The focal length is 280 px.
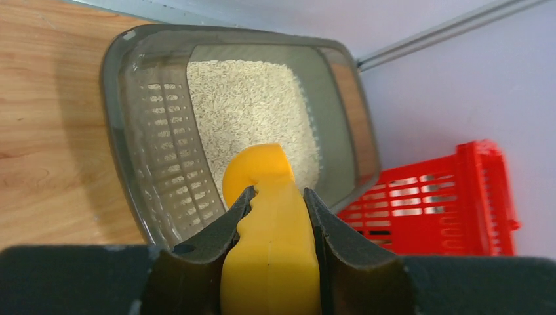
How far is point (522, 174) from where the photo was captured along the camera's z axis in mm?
562

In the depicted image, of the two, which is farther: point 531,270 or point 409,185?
point 409,185

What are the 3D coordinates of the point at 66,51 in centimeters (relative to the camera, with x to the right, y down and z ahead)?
(-19.9, -10.0, 25.7)

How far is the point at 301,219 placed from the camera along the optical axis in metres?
0.099

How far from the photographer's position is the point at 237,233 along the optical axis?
0.290 ft

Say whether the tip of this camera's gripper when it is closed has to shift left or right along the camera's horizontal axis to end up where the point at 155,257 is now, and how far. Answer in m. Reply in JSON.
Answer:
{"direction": "left", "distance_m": 0.017}

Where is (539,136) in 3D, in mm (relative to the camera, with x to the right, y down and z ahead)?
(494, -46, 539)

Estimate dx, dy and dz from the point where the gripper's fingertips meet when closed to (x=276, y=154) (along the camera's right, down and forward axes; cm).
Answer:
(-0.3, -2.1, 3.0)

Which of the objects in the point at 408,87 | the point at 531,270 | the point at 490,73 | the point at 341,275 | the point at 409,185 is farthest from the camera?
the point at 408,87

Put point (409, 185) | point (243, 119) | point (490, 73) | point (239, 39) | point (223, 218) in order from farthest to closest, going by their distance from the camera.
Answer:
point (490, 73)
point (409, 185)
point (243, 119)
point (239, 39)
point (223, 218)

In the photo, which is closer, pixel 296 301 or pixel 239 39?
pixel 296 301

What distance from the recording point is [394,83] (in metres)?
0.712

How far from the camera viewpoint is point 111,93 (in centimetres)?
21.8

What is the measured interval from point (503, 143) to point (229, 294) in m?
0.693

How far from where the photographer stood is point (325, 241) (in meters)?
0.084

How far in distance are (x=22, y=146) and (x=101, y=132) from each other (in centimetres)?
5.9

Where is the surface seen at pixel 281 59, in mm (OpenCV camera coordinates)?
(-2, -158, 445)

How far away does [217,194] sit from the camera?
273 mm

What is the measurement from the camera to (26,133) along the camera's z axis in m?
0.229

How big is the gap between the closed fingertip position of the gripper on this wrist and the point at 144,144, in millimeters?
136

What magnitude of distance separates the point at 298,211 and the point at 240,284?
0.130ft

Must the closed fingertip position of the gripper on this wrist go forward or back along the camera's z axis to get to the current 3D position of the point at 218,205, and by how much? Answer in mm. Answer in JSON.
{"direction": "forward", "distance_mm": 122}

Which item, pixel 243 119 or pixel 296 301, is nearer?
pixel 296 301

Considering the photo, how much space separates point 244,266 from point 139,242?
0.827 feet

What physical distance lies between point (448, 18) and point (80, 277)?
73.3cm

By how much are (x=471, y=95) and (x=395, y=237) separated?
38.8 cm

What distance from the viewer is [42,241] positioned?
0.745ft
